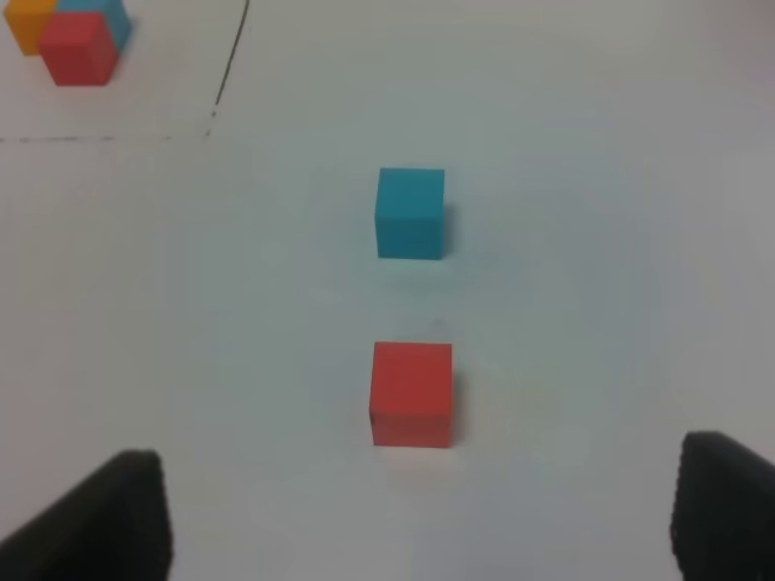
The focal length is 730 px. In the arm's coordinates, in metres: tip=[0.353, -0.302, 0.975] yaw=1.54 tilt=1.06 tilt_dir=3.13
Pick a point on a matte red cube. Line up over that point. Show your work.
Matte red cube: pixel (411, 393)
Where the gripper would land: below the image
Gap right in the image ≈ 0.003 m
Gap up in the image ≈ 0.134 m
Image right, in the arm's axes = (cos(yaw), sin(yaw)) = (cos(1.54), sin(1.54)) = (0.031, 1.000)
Image up, in the arm's axes = (-sin(yaw), cos(yaw)) = (-1.000, 0.031)
Move = gap right × image right + gap up × image up = 0.003 × (0.031, 1.000) + 0.134 × (-1.000, 0.031) = (-0.134, 0.007) m
Goal = tip + move = (0.353, -0.302) + (-0.134, 0.007) = (0.219, -0.295) m
Distance to move = √((-0.134)² + 0.007²) = 0.134 m
Already lined up (within 0.02 m)? 0.134 ≥ 0.02, so no
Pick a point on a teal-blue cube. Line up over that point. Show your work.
Teal-blue cube: pixel (411, 214)
Where the gripper would land: below the image
Gap right in the image ≈ 0.006 m
Gap up in the image ≈ 0.253 m
Image right, in the arm's axes = (cos(yaw), sin(yaw)) = (cos(1.54), sin(1.54)) = (0.031, 1.000)
Image up, in the arm's axes = (-sin(yaw), cos(yaw)) = (-1.000, 0.031)
Move = gap right × image right + gap up × image up = 0.006 × (0.031, 1.000) + 0.253 × (-1.000, 0.031) = (-0.253, 0.014) m
Goal = tip + move = (0.353, -0.302) + (-0.253, 0.014) = (0.100, -0.288) m
Distance to move = √((-0.253)² + 0.014²) = 0.253 m
Already lined up (within 0.02 m)? 0.253 ≥ 0.02, so no
